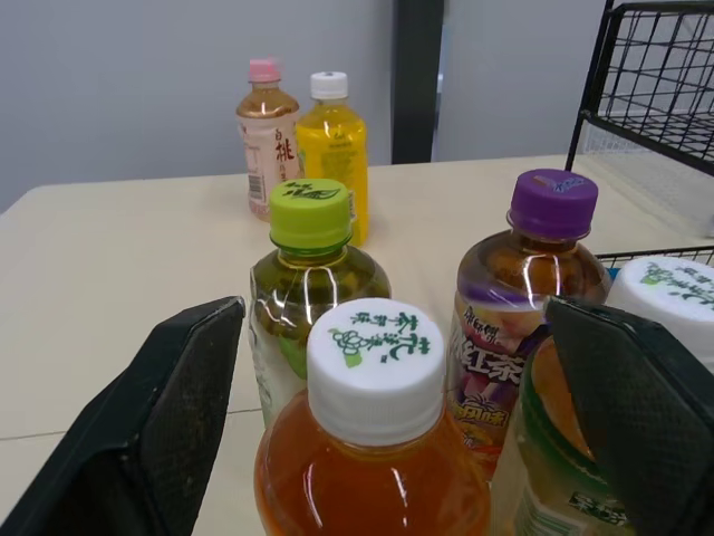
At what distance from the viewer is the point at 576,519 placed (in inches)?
4.79

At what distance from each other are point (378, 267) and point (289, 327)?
46 millimetres

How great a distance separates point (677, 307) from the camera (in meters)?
0.098

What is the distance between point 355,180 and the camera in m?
0.373

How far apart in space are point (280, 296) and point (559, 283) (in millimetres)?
104

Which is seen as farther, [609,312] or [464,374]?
[464,374]

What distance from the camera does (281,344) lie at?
161 millimetres

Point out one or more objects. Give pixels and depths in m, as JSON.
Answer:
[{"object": "white cap", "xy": [374, 370], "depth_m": 0.085}]

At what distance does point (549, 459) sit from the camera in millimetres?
122

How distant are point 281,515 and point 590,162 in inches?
24.82

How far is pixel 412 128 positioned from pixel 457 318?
1.979ft

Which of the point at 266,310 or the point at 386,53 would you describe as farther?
the point at 386,53

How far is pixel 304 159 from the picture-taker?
1.196ft

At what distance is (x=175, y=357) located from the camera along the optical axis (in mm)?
68

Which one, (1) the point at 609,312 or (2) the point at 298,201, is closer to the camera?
(1) the point at 609,312

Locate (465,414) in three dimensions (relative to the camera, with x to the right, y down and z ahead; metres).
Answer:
(0.051, 0.069, 0.207)

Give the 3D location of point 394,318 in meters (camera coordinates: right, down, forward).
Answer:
(0.008, 0.011, 0.097)

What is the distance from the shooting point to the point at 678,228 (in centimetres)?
44.7
